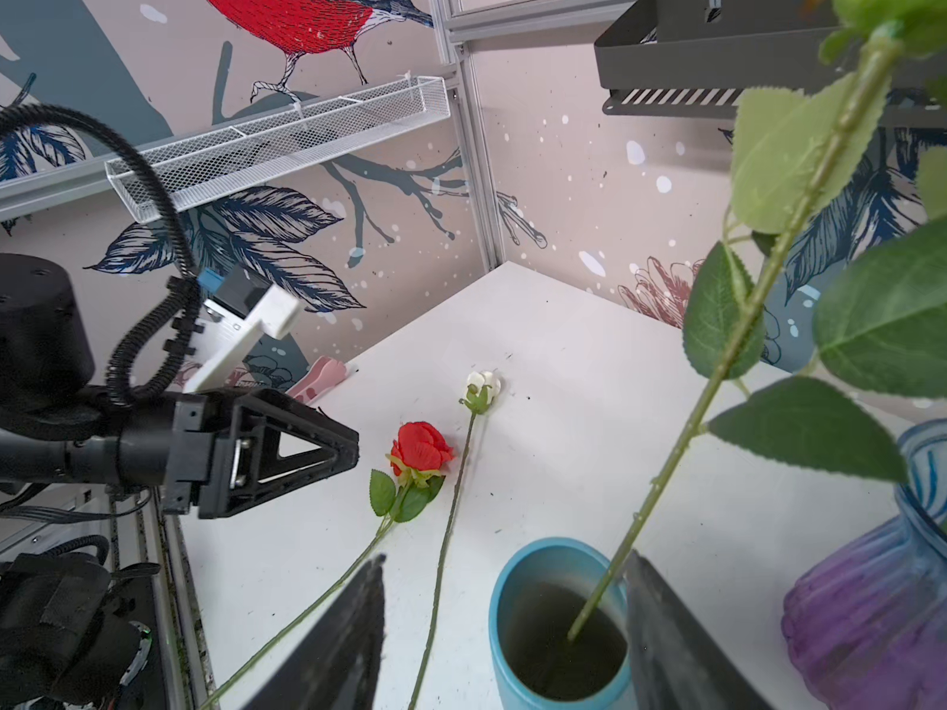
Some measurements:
Operator: In the image, which direction should the red rose at 423,449 be nudged to increase its distance from the vase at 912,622, right or left?
(A) left (B) right
Robot: (A)
Operator: In image terms, which way, right or left, should the gripper shift to go from the vase over to the red rose at 423,449?
(A) right (B) left
Robot: (B)
Operator: After exchanging the positions of the red rose at 423,449 and the vase, would the camera see the vase as the nearer of the two?
(A) no (B) yes
Robot: (A)
Operator: In a depth image where larger numbers mean farther from the camera, which would have the larger value, the vase or the red rose at 423,449?
(A) the red rose (B) the vase
Robot: (A)
Operator: If the photo were a map with north at the top, would the vase be south of the red rose at 423,449?
(A) no (B) yes
Robot: (B)
